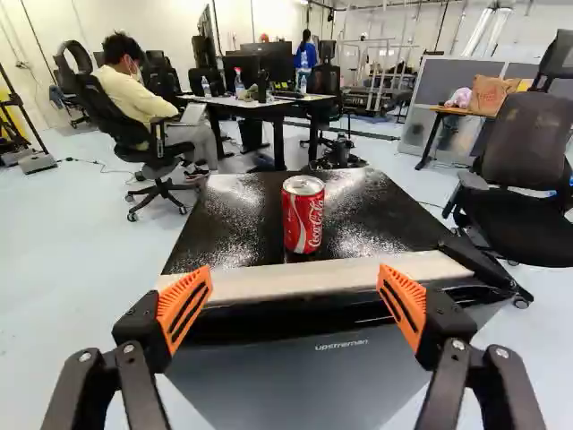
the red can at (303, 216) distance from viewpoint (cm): 27.5
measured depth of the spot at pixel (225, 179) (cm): 52.6
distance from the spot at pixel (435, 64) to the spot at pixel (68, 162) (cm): 498.9
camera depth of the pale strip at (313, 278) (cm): 27.5
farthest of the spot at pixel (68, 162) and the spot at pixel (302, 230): spot at pixel (68, 162)
